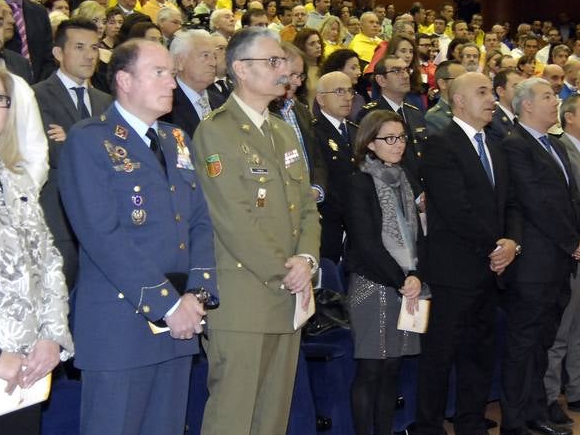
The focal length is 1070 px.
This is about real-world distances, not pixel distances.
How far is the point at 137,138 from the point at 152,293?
46 cm

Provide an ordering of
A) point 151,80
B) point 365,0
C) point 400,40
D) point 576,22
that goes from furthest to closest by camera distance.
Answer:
point 576,22
point 365,0
point 400,40
point 151,80

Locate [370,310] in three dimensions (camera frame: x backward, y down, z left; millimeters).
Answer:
(-4070, 356, -309)

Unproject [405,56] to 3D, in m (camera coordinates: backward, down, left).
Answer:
(-5.97, -0.91, -0.65)

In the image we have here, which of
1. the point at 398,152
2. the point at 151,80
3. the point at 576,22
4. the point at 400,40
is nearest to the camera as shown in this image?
the point at 151,80

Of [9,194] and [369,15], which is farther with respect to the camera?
[369,15]

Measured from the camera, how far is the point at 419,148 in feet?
16.4

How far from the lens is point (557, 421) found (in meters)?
4.93

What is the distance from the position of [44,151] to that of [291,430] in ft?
4.71

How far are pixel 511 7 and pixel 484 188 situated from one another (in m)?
13.7

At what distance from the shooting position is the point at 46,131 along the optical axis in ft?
13.1

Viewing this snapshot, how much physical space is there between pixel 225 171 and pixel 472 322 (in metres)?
1.56

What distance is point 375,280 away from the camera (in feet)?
13.4

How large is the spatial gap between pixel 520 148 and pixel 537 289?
65 centimetres

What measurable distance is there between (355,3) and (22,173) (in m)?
13.3

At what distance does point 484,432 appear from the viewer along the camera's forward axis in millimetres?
4570

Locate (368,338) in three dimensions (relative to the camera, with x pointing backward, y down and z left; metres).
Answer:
(-4.08, 0.46, -0.30)

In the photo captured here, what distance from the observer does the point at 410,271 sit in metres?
4.18

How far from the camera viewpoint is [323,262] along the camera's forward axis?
448 cm

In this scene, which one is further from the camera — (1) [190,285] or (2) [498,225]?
(2) [498,225]

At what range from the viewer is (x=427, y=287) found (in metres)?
4.26

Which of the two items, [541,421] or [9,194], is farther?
[541,421]

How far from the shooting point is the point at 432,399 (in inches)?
172
